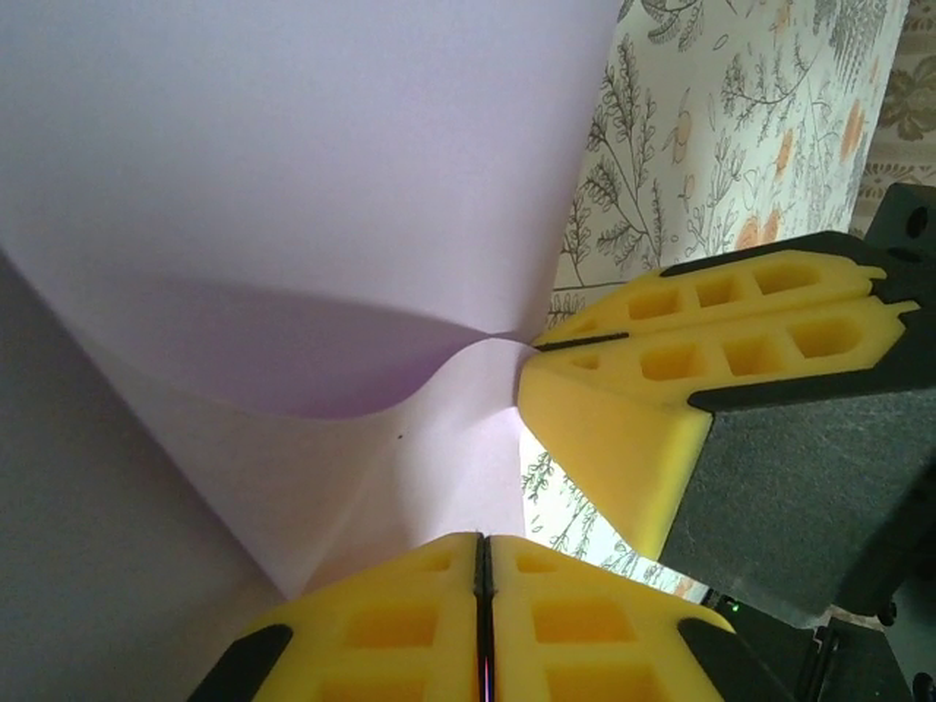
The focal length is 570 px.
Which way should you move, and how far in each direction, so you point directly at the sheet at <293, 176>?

left by 2.3 cm, then up by 6.1 cm

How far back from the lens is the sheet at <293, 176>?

6.7 cm

